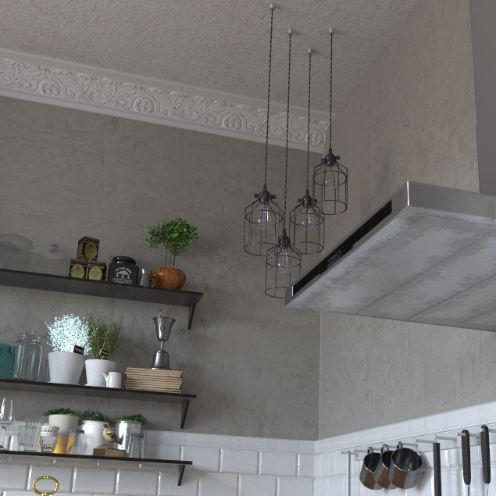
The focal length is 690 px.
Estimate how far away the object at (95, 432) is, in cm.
314.6
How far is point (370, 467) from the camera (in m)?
2.575
